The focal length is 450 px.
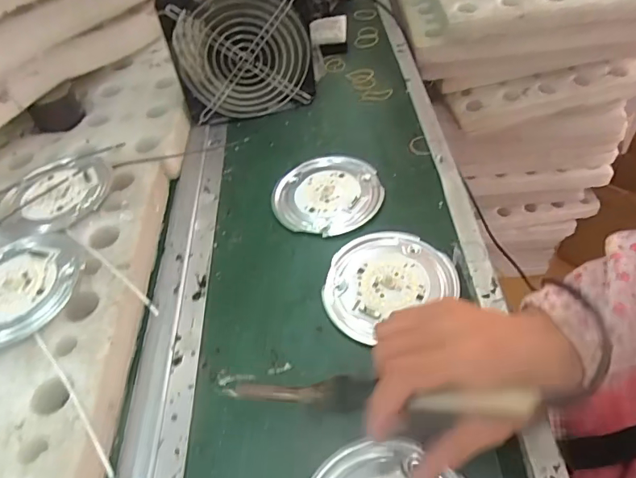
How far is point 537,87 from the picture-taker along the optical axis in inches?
29.01

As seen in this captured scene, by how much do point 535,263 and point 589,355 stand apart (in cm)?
103.5

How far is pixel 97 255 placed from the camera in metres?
0.39

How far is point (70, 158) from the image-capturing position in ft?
1.53

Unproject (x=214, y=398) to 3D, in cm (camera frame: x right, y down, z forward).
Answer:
(-7.3, 11.3, 32.7)

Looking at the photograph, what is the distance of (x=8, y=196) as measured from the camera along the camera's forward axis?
44.9 centimetres

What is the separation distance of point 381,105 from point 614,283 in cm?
34.8

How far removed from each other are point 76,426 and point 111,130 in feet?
1.11

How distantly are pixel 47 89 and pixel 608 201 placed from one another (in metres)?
1.09

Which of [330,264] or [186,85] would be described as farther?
[186,85]

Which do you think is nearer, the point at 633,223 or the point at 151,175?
the point at 151,175

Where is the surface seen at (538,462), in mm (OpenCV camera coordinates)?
(134, 135, 270)

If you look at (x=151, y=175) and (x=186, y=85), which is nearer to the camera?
(x=151, y=175)

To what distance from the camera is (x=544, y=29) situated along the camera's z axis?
63.3 cm

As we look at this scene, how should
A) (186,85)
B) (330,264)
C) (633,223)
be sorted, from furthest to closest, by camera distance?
(633,223)
(186,85)
(330,264)

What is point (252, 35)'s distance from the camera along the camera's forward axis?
0.48 metres

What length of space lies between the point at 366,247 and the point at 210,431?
0.19m

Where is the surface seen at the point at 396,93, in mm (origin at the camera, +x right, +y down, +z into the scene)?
(97, -178, 550)

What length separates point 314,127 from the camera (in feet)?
1.71

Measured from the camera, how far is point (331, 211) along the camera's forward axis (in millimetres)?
430

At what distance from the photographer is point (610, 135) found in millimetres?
830

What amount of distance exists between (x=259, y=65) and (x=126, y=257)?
0.841 ft

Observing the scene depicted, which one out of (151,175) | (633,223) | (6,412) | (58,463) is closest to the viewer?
(58,463)
